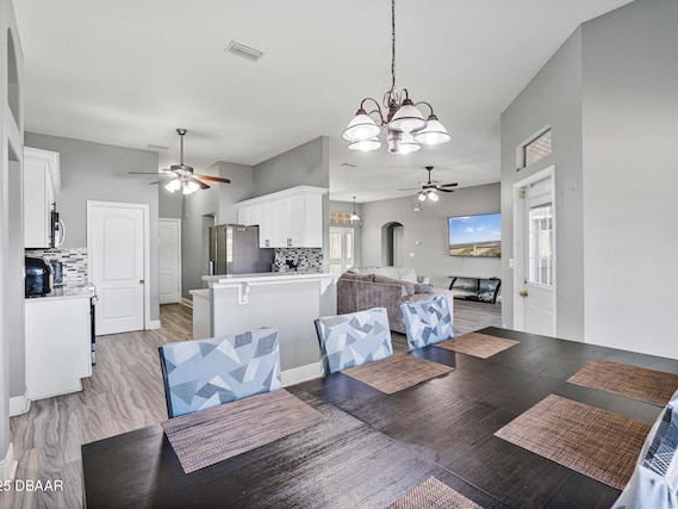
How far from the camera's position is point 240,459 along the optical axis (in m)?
1.02

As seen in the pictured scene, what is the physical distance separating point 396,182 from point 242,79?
239 inches

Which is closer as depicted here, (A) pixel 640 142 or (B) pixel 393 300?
(A) pixel 640 142

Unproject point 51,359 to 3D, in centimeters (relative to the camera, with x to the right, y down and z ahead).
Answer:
(-272, 100, 351)

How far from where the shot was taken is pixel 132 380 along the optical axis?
389 centimetres

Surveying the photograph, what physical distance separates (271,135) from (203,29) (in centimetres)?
256

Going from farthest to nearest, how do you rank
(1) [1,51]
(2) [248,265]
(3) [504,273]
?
(2) [248,265], (3) [504,273], (1) [1,51]

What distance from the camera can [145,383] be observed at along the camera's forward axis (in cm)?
381

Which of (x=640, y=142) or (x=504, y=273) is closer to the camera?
(x=640, y=142)

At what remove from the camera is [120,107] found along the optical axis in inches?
172

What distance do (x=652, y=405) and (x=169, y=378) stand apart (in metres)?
1.79

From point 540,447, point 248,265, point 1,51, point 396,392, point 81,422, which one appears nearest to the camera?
point 540,447

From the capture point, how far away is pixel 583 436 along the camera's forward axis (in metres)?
1.10

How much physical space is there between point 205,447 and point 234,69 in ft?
11.1

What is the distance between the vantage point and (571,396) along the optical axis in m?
1.41

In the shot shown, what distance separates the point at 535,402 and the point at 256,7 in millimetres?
2920

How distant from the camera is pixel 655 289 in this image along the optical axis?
2.40 metres

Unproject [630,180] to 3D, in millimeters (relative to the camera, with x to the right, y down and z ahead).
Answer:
(2039, -516, 2476)

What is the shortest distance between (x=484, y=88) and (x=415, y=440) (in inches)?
151

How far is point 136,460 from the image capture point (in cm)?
102

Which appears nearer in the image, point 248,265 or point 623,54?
point 623,54

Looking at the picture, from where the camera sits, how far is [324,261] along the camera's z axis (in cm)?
576

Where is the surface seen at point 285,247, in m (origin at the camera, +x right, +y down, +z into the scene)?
(-0.90, -0.12, 6.15)
